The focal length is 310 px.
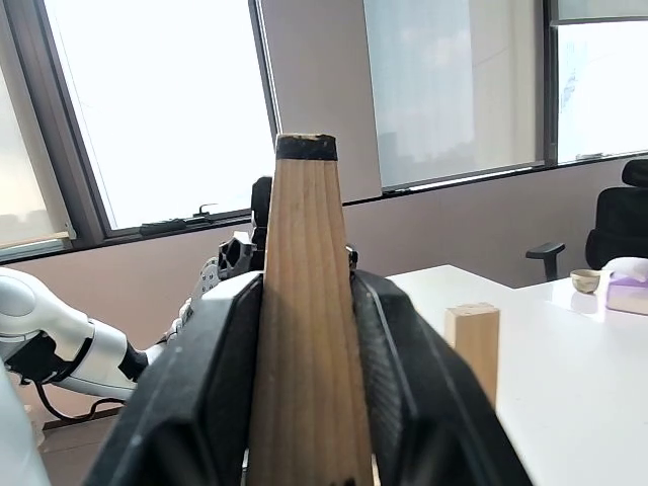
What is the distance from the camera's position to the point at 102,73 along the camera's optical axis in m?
1.245

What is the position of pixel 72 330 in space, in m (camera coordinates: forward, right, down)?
(0.313, -0.250, 0.072)

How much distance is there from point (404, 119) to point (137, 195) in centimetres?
131.2

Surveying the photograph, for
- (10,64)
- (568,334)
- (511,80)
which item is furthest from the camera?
(511,80)

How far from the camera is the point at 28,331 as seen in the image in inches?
11.25

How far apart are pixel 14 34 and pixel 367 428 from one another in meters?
1.828

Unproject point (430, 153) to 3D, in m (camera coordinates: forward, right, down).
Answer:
(1.591, 0.582, -0.553)

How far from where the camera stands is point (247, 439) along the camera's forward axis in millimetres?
74

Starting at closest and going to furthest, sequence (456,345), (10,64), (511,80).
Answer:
(456,345) < (10,64) < (511,80)

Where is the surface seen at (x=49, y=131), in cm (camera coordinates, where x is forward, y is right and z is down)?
(123.6, -109.0, -52.5)

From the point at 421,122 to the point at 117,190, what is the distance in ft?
4.814

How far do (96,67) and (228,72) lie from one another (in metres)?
0.519

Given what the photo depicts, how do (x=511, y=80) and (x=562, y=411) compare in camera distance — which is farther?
(x=511, y=80)

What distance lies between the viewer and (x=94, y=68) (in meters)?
1.235

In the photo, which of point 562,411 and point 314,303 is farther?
point 562,411

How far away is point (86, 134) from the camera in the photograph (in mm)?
1294

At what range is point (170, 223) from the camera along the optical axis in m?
1.349

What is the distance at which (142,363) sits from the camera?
0.368 meters

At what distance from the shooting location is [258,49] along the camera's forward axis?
4.272ft

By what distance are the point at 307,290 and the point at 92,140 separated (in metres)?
1.622

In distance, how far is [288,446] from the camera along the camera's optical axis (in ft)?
0.241

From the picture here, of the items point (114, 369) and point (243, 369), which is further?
point (114, 369)

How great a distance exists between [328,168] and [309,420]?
0.288 feet
